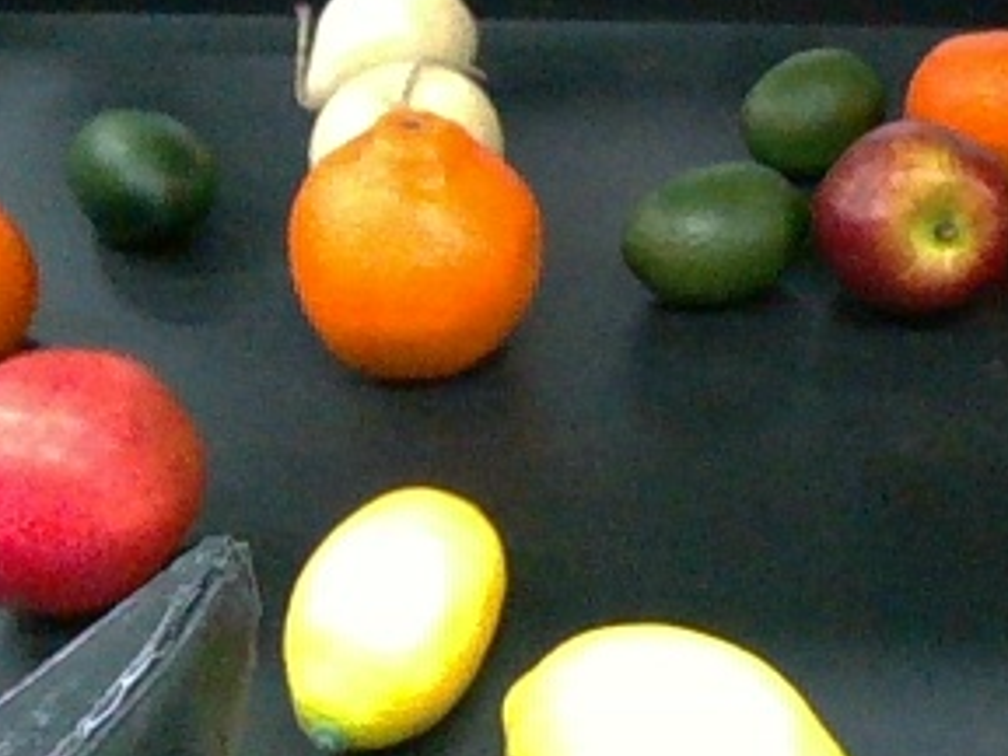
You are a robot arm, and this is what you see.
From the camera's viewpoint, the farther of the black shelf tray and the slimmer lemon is the black shelf tray.
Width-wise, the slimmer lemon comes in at six centimetres.
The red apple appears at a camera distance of forty-two centimetres.
